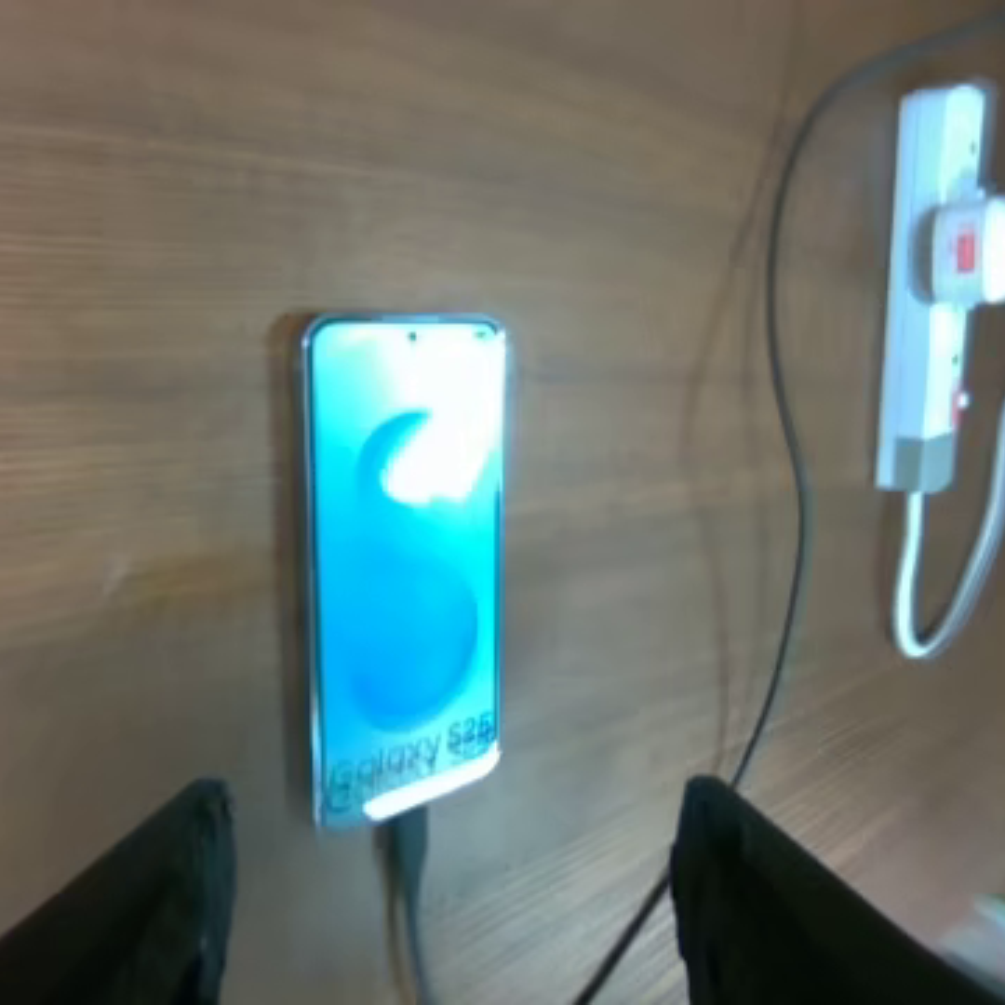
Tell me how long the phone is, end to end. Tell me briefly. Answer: Approximately 14.5 cm.
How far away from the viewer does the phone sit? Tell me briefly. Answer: 25.1 cm.
